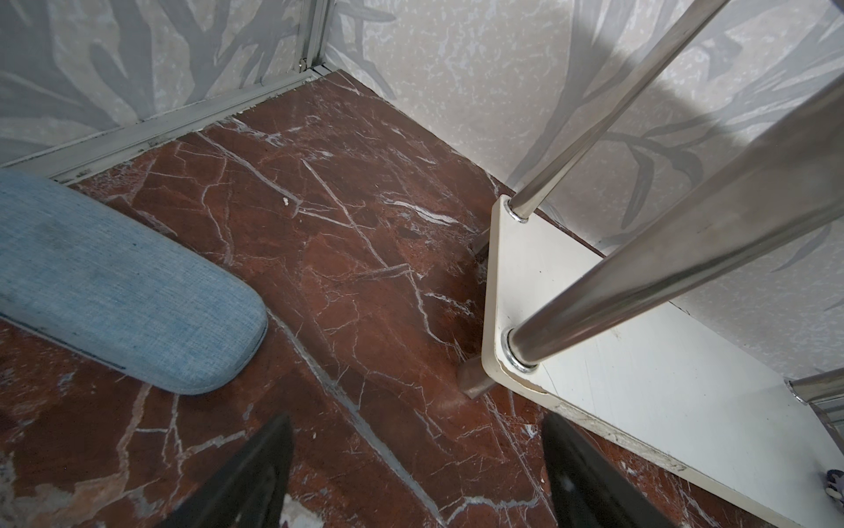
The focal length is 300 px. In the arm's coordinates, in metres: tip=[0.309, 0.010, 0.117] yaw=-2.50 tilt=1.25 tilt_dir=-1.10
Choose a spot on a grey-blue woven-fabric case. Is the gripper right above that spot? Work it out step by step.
Grey-blue woven-fabric case: pixel (103, 287)
Going straight down, the gripper lands at: (327, 487)
Gap right in the image ≈ -0.129 m
Gap up in the image ≈ 0.063 m
Image right, in the arm's axes = (cos(yaw), sin(yaw)) = (cos(-2.50), sin(-2.50)) = (-0.801, -0.598)
Image up, in the arm's axes = (-sin(yaw), cos(yaw)) = (0.598, -0.801)
Move = gap right * image right + gap up * image up = -0.129 * (-0.801, -0.598) + 0.063 * (0.598, -0.801) = (0.141, 0.027) m
New position = tip + move = (0.309, 0.010) + (0.141, 0.027) = (0.450, 0.037) m
Distance to move = sqrt(0.141^2 + 0.027^2) = 0.144 m
Lined up (within 0.02 m)? 0.144 >= 0.02, so no
